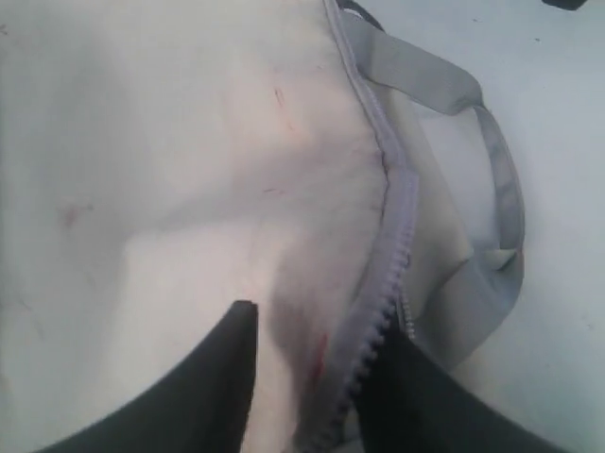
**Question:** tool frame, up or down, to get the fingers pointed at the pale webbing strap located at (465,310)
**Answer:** down

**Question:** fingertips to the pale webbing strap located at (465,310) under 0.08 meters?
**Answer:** no

